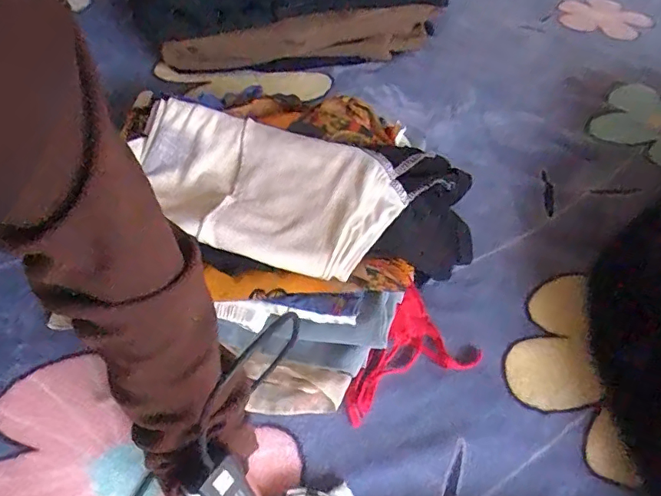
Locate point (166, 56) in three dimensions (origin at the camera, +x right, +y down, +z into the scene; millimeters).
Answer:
(-211, -246, 642)

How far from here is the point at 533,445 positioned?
37.6cm

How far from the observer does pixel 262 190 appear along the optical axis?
0.436 metres

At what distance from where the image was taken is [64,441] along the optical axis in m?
0.383

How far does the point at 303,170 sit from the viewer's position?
44.7cm

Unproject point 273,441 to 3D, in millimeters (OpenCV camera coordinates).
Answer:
(-45, 154, 399)

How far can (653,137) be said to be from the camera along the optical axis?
2.071 ft

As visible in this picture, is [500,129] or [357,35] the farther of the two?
[357,35]

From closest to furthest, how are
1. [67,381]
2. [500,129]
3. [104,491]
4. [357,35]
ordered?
[104,491], [67,381], [500,129], [357,35]

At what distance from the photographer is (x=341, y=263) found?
0.386m

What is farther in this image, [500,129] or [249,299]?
[500,129]

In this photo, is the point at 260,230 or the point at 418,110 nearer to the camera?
the point at 260,230

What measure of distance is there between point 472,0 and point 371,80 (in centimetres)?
37.5

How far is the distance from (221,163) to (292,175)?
0.067m

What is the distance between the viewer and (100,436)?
1.279 feet

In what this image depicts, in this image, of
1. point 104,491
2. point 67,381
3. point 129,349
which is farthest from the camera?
point 67,381

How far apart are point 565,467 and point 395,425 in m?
0.126

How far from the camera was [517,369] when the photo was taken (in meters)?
0.411

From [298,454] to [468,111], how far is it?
46.5 cm

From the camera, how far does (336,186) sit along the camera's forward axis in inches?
16.91

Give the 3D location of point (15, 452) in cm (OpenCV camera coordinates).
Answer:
(-23.4, 15.2, 37.1)

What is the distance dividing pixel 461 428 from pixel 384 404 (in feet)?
0.203

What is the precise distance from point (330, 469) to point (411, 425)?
71 mm
